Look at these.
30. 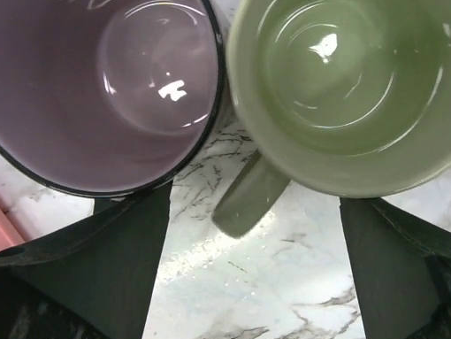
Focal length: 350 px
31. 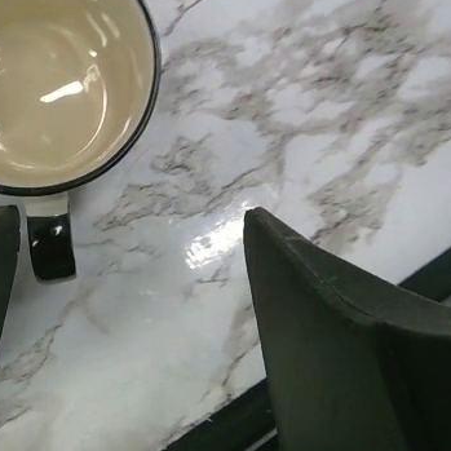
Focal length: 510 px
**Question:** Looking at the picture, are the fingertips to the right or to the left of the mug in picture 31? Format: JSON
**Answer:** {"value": "right"}

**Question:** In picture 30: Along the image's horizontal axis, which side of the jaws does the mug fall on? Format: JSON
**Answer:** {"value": "right"}

